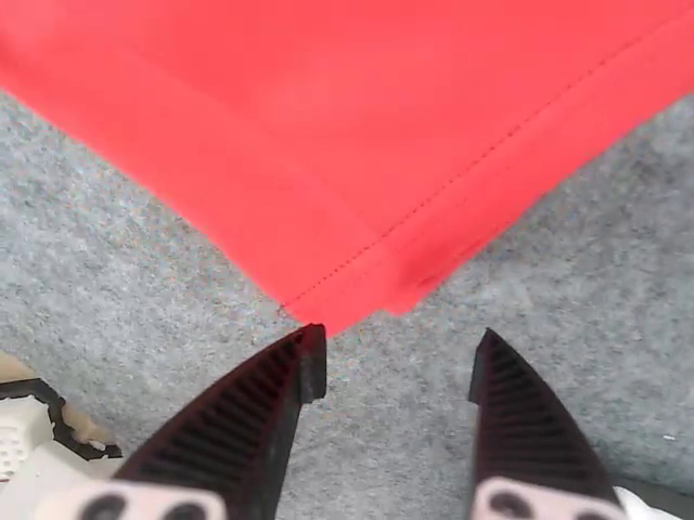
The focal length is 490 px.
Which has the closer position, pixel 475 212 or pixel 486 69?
pixel 486 69

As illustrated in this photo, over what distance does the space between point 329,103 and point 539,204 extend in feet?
0.216

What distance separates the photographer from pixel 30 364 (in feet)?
0.724

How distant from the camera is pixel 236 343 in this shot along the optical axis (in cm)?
19.3

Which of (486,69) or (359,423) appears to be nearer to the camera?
(486,69)

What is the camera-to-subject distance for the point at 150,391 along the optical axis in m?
0.214

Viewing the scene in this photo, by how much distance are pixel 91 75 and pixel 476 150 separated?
4.44 inches

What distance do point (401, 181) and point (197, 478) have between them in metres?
0.095

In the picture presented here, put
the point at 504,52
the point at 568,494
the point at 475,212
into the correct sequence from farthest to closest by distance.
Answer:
1. the point at 475,212
2. the point at 504,52
3. the point at 568,494

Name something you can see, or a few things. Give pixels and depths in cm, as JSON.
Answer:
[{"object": "red shirt", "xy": [359, 130], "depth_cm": 13.7}]

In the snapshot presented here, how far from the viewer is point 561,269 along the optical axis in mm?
150

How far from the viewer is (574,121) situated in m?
0.126

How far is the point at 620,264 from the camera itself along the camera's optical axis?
5.76 inches

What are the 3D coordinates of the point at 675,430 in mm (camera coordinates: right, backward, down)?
(117, -180, 63)

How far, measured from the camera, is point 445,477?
0.218m

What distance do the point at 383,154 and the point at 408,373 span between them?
0.089 meters

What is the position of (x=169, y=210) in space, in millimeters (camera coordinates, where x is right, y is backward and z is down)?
(-64, -166, -17)

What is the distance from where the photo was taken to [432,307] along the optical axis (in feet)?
0.553
